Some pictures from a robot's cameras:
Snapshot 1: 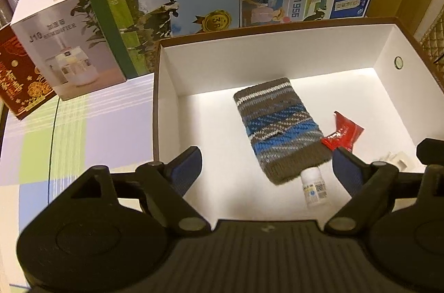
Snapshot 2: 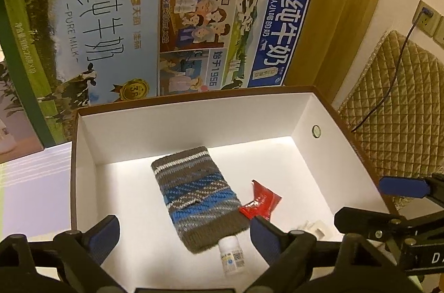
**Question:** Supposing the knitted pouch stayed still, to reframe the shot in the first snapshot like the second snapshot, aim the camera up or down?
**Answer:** up

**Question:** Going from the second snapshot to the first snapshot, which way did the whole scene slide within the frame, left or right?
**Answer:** right

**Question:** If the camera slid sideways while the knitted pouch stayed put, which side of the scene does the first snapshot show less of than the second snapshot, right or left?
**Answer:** right

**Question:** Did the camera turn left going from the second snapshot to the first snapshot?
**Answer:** yes

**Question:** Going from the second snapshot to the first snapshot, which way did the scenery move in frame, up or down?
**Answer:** up

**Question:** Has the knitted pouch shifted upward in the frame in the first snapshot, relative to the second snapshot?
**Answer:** yes

